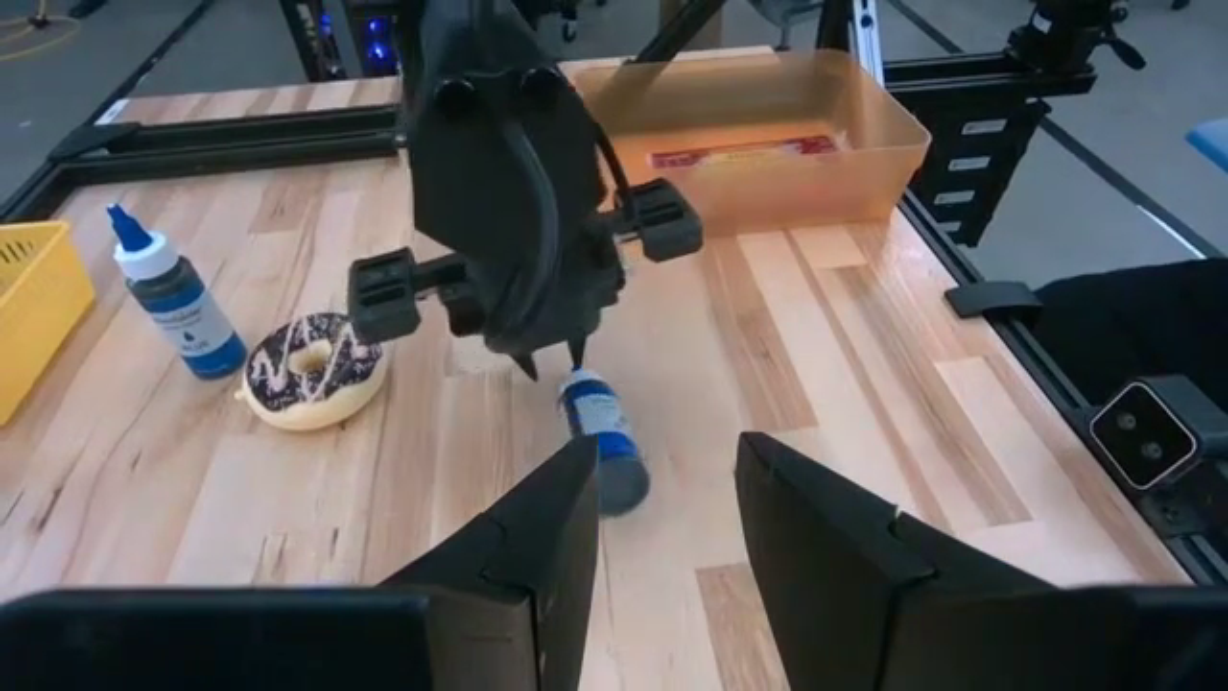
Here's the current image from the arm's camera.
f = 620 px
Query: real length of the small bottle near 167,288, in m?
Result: approximately 0.116 m
